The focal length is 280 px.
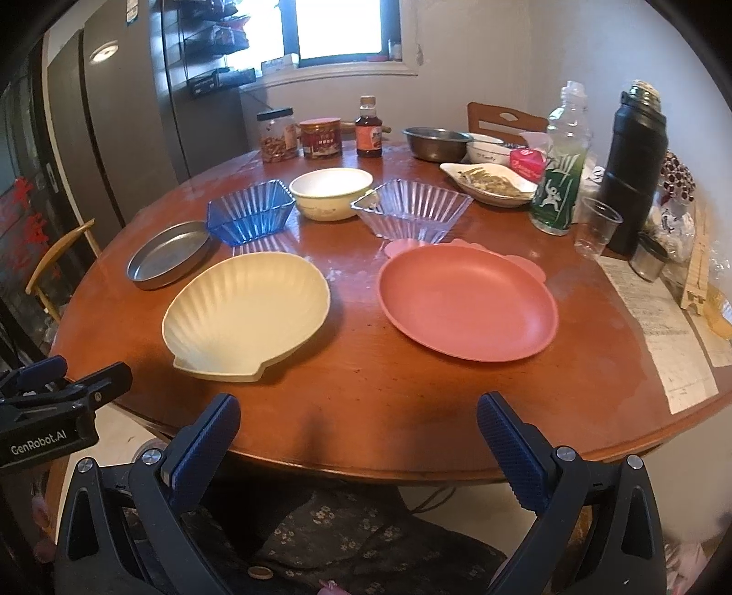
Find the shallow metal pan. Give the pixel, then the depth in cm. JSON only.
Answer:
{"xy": [169, 254], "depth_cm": 33.8}

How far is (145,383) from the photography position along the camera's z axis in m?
0.19

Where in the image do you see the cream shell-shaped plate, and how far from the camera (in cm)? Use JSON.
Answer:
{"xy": [247, 311], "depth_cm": 24.5}

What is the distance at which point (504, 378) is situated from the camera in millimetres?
191

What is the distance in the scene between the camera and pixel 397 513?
252mm

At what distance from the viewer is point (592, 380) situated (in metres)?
0.18

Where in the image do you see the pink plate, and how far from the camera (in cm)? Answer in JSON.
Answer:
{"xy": [466, 301], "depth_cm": 24.0}

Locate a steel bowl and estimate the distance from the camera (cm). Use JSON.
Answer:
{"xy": [435, 142], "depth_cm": 50.6}

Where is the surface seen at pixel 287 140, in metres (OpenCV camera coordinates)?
(-0.183, -0.426, 0.587)

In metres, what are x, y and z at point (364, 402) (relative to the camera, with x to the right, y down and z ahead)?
(0.002, 0.060, 0.186)

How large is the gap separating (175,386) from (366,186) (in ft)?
1.01

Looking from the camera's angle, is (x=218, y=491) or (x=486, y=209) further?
(x=486, y=209)

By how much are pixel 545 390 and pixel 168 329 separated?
12.49 inches

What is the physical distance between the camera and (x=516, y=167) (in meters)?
0.43

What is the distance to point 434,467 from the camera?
15.2 centimetres

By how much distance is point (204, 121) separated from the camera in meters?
0.87

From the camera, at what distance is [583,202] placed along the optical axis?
0.27 m

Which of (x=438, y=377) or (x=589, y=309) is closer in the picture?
(x=438, y=377)

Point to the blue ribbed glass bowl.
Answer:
(249,215)

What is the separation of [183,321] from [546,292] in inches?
12.95

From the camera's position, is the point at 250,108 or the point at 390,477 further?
the point at 250,108

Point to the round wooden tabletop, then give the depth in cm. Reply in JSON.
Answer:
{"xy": [366, 403], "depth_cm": 18.6}

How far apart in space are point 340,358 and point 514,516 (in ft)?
1.94
